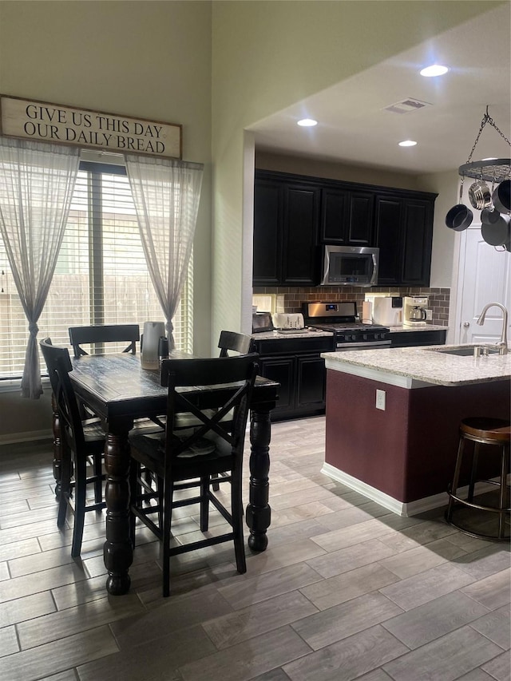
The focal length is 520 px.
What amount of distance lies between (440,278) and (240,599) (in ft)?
16.0

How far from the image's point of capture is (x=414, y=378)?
2.89 meters

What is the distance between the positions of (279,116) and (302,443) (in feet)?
8.73

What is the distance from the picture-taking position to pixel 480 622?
7.06 ft

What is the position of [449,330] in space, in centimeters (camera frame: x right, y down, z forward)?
(229, -11, 609)

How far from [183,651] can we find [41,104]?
3.96 m

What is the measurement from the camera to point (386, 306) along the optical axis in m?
5.95

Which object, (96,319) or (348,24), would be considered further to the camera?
(96,319)

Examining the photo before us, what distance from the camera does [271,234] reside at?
5000mm

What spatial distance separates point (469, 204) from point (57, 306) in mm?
4769

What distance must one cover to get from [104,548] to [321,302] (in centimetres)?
394

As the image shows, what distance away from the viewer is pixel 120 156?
4.45 metres

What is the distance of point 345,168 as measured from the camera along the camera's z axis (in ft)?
18.8

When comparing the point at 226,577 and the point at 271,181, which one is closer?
the point at 226,577

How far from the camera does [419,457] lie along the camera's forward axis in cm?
313

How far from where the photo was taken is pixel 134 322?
4746mm

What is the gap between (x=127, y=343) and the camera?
485cm

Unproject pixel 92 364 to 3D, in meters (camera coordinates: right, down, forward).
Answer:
(-1.03, 0.15, 3.25)

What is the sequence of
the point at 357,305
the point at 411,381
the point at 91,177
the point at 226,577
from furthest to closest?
the point at 357,305 → the point at 91,177 → the point at 411,381 → the point at 226,577

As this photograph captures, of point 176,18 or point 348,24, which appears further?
point 176,18

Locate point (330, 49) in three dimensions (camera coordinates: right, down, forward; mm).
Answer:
(479, -1850, 3270)

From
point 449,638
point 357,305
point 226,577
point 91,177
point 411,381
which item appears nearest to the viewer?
point 449,638

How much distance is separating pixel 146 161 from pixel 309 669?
4.01m
